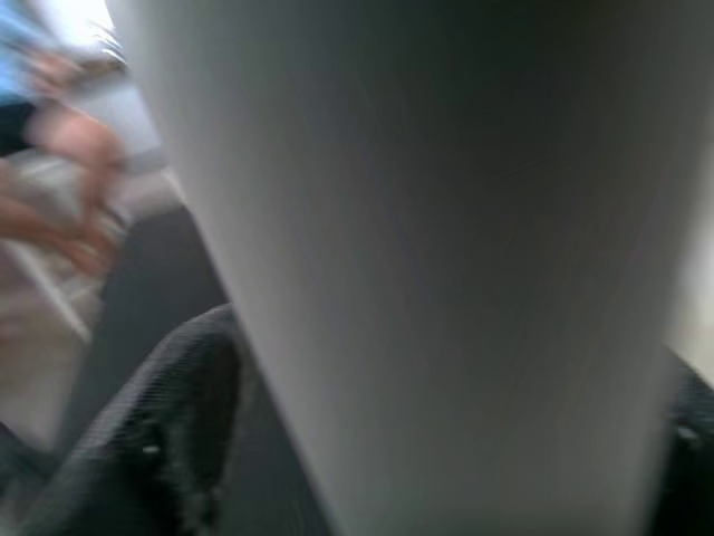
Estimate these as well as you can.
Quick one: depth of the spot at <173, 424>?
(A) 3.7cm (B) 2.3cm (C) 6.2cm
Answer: C
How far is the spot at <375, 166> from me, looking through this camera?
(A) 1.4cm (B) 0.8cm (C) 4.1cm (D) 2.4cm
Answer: C
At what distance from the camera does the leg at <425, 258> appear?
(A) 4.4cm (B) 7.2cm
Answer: A
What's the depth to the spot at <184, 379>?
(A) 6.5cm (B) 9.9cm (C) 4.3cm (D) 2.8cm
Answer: A
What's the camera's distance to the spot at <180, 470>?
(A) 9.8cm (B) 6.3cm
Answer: B
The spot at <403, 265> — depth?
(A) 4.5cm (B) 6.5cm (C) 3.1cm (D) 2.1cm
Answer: A
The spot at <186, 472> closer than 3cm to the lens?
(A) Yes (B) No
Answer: B
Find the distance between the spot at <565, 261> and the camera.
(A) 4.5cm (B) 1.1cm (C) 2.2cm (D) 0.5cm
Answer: A
